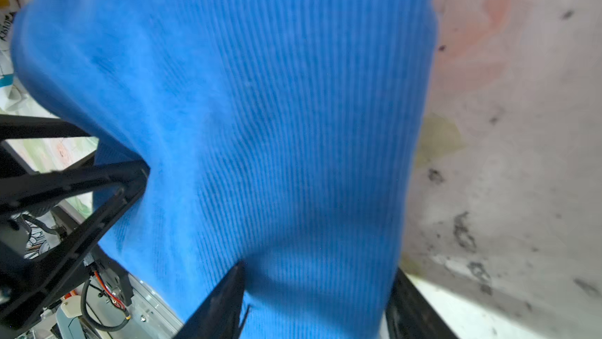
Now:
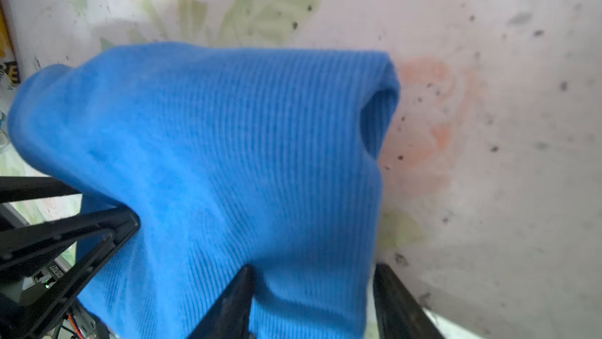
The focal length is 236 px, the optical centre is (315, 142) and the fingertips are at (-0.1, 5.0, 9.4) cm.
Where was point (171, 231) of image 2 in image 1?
[180, 158]
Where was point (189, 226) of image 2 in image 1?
[198, 144]
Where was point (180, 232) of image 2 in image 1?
[189, 156]
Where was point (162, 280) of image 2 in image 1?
[174, 214]
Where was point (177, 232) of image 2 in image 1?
[186, 157]
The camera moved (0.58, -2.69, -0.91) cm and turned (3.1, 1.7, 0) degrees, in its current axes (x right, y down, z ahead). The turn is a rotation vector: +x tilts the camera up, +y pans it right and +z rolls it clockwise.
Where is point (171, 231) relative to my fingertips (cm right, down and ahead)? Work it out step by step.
Match in image 1: (180, 158)
Lens distortion: small, but non-square pixels can throw off triangulation
Estimated depth ≈ 11.2 cm
Right of the camera ≈ -6.8 cm
Down from the camera ≈ 3.9 cm
From the fingertips = (right, down, depth) - fingertips = (-6.8, 3.9, 11.2) - (-0.1, 5.0, 9.4) = (-6.7, -1.1, 1.8) cm
Between the fingers? no
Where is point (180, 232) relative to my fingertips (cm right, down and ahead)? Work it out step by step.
Match in image 1: (189, 156)
Lens distortion: small
Without the rotation = (189, 156) rotated by (-3.1, -1.7, 0) degrees = (179, 169)
Disparity in y = 169 - 232 = -63 px
Pixels from centre = 169 - 142 = 27 px
Depth = (focal length * move down - pixels from centre * move ahead) / disparity = (236 * (-2.69) - 27 * (-0.91)) / (-63) = (-634.84 - (-24.57)) / (-63) = -610.27 / (-63) = 9.7 cm
Right of the camera ≈ -5.5 cm
Down from the camera ≈ 3.5 cm
From the fingertips = (right, down, depth) - fingertips = (-5.5, 3.5, 9.7) - (-0.1, 5.0, 9.4) = (-5.4, -1.5, 0.3) cm
Between the fingers? no
